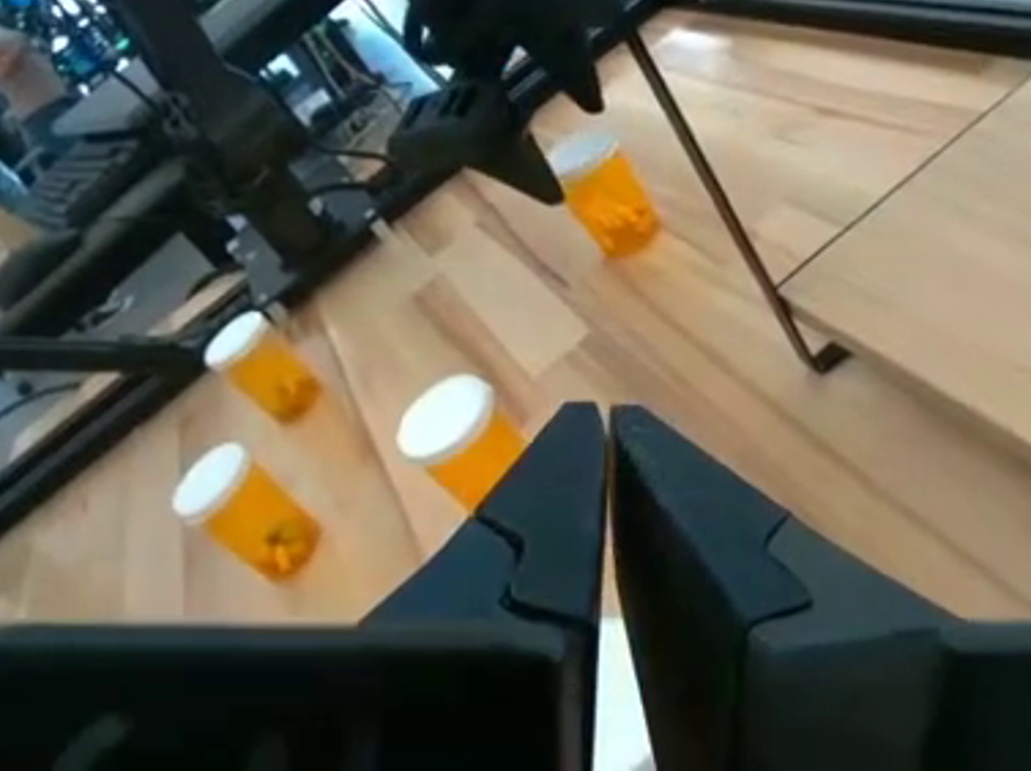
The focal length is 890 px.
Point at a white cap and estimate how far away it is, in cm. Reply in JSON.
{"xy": [444, 419], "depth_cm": 37.1}
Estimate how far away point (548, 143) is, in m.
0.700
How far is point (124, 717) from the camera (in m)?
0.035
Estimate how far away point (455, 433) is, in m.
0.362
